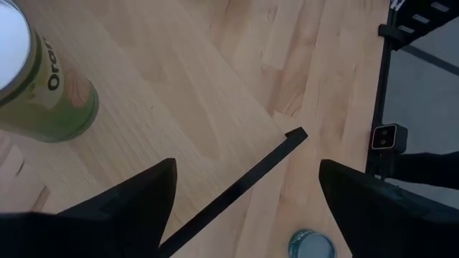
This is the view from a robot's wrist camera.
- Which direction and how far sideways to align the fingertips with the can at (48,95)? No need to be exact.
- 0.12 m to the left
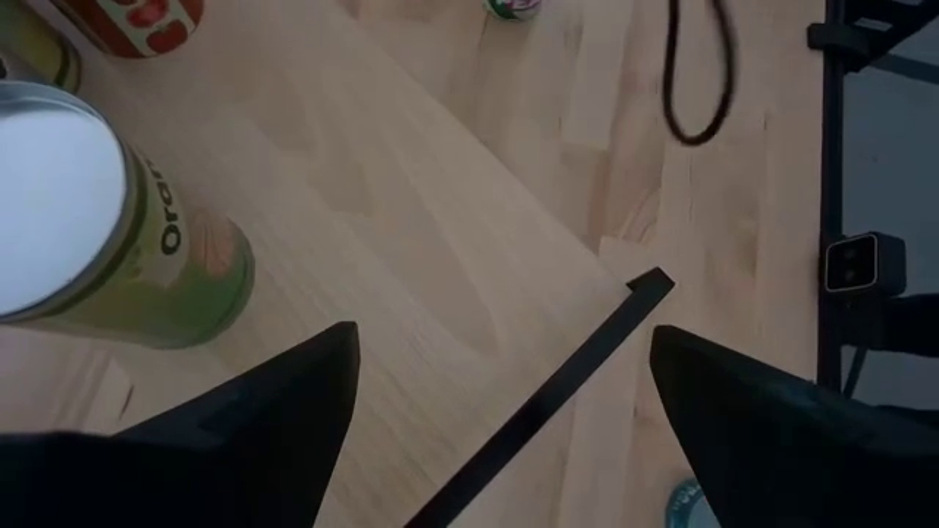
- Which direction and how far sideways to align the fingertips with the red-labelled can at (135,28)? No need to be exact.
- 0.17 m to the left
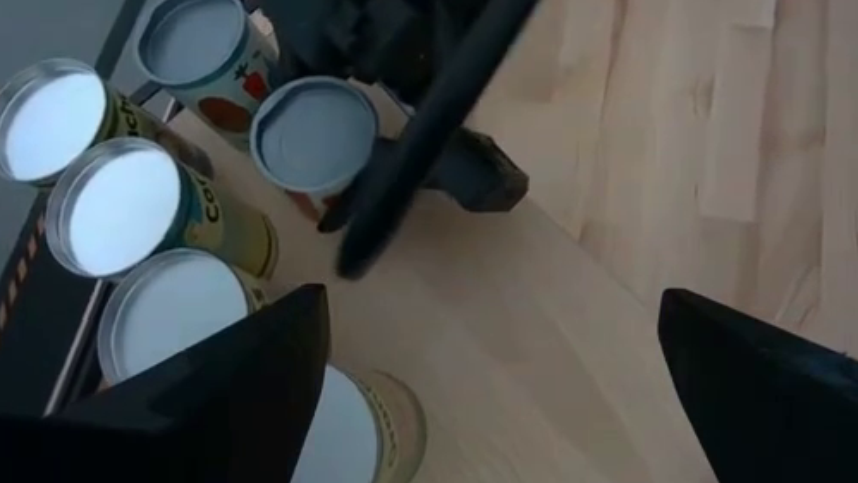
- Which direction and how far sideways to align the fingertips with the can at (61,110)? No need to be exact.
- 0.20 m to the left
